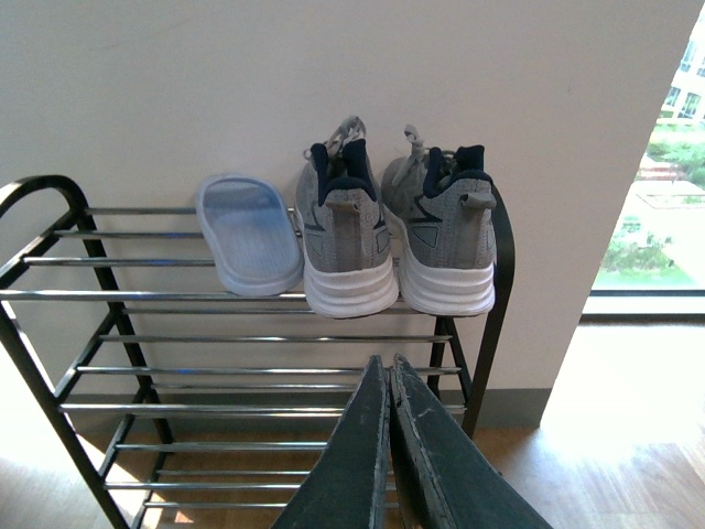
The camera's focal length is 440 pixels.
In this image, the depth of the spot at column 627, row 335 is roughly 43.4 in.
Comparing the spot at column 462, row 222 with the spot at column 440, row 28, the nearer to the camera is the spot at column 462, row 222.
The spot at column 440, row 28 and the spot at column 627, row 335 sit about 38.8 in from each other.
Seen from the camera, the spot at column 499, row 442 lies at a depth of 33.1 in.
Going straight from the spot at column 462, row 222 to the spot at column 26, row 89 covers 19.0 in.
The spot at column 26, row 89 is at a depth of 18.2 in.
